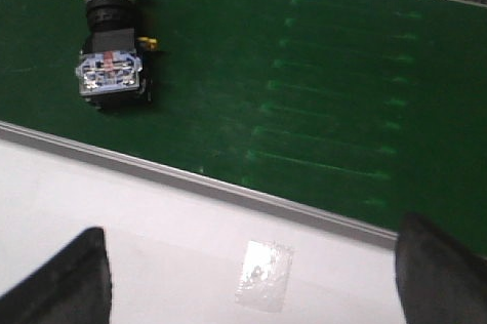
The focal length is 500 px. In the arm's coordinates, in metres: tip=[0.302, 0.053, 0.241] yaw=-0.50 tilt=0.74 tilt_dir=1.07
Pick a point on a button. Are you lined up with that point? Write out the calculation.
Button: pixel (109, 42)
Spot straight below the gripper: (260, 302)
Error right in the image ≈ -0.086 m
Error up in the image ≈ 0.140 m
Image right, in the arm's axes = (cos(yaw), sin(yaw)) = (cos(-0.50), sin(-0.50)) = (0.878, -0.479)
Image up, in the arm's axes = (-sin(yaw), cos(yaw)) = (0.479, 0.878)
Move = error right * image right + error up * image up = -0.086 * (0.878, -0.479) + 0.140 * (0.479, 0.878) = (-0.008, 0.164) m
New position = tip + move = (0.302, 0.053) + (-0.008, 0.164) = (0.294, 0.217) m
Length of the move = sqrt((-0.008)^2 + 0.164^2) = 0.164 m
Lined up (within 0.02 m)? 0.164 >= 0.02, so no
